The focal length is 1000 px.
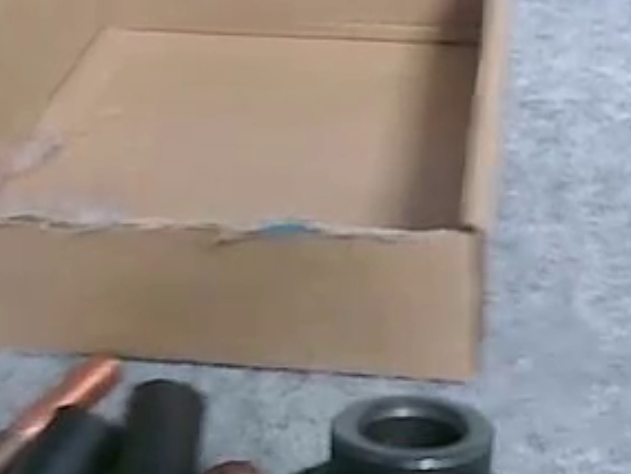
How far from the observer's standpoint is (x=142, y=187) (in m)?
0.31

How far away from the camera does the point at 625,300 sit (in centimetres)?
25.5

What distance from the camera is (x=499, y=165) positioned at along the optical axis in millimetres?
301

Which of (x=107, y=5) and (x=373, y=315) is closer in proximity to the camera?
(x=373, y=315)

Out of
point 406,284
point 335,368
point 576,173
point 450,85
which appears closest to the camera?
point 406,284

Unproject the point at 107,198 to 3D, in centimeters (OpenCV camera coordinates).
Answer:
(-6.0, -1.1, 30.4)

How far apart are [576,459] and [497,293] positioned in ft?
0.18

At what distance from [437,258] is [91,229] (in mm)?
73

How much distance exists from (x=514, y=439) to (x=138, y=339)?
9.3 cm

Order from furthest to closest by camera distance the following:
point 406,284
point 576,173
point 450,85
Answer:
point 450,85
point 576,173
point 406,284

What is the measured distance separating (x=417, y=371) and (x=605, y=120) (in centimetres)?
12.2

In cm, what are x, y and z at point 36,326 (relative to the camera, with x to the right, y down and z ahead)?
(-6.6, 2.2, 25.2)

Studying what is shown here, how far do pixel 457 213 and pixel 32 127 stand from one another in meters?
0.14

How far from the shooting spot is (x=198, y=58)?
13.94 inches

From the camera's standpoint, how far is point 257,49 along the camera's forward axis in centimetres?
35.5

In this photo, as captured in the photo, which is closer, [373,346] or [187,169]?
[373,346]

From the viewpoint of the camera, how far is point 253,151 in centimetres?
31.4

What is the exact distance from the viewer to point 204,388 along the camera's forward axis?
24.9 cm

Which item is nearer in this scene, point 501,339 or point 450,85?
point 501,339

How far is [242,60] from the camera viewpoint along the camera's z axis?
0.35 meters

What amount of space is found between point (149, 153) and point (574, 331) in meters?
0.14

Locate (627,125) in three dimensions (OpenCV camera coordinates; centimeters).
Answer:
(9.8, -3.6, 30.9)

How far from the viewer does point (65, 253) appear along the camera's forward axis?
228 mm
